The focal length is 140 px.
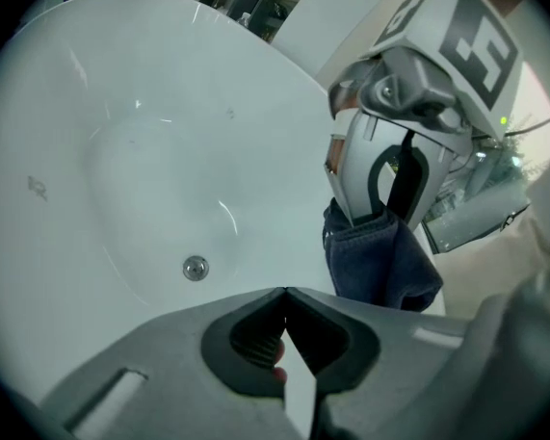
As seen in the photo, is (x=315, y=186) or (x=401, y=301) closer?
(x=401, y=301)

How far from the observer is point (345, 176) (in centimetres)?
10.5

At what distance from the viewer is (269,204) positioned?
1.246 ft

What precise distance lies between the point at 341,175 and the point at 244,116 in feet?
1.25

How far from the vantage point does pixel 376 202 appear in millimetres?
107

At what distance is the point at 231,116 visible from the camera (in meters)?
0.36

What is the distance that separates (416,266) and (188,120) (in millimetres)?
648

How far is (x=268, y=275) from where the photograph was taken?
0.35 m

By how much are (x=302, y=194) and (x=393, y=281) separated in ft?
0.88

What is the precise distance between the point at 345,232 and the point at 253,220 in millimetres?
311

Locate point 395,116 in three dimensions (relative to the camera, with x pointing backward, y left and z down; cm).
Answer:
(-7.1, -8.5, -7.5)

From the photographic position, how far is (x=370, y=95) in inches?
2.68

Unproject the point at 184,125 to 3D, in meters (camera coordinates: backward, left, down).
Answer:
(-0.417, 0.322, -0.328)

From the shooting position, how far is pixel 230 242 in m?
0.41

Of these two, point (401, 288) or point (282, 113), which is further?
point (282, 113)

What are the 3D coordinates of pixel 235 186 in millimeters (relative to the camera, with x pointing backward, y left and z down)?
(-413, 115, -98)

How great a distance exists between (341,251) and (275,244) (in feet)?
0.88

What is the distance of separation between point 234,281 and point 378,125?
0.43m

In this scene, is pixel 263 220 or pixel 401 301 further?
pixel 263 220

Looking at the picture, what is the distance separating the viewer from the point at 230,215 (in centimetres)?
42.2

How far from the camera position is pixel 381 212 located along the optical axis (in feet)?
0.36
